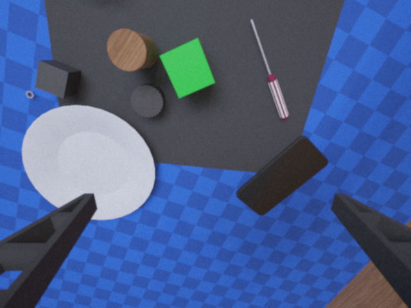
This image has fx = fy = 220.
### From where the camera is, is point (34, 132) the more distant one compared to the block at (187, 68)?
Yes.

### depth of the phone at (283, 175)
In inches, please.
14.8 in.

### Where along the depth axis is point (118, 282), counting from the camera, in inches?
19.0 in.

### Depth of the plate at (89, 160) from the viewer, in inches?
14.1 in.

